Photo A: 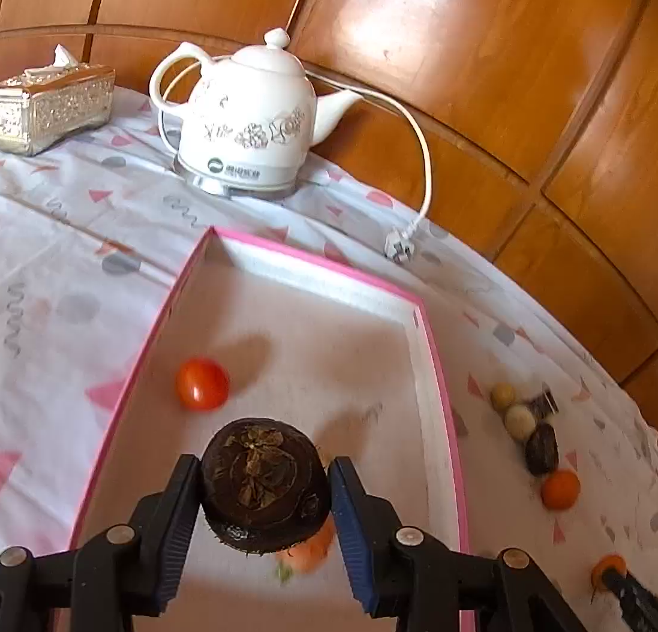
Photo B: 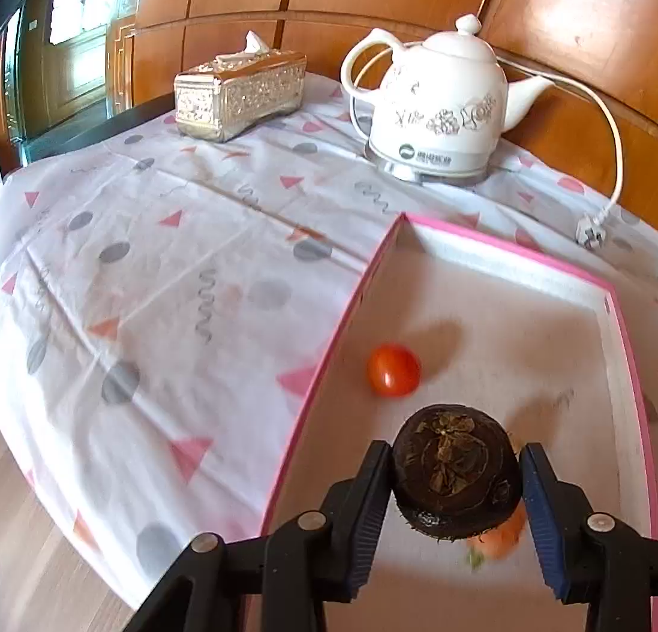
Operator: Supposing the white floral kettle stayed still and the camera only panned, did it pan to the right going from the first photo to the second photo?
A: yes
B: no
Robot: B: no
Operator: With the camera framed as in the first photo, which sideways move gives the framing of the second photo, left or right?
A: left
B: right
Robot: A: left
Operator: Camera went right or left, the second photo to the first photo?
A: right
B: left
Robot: A: right
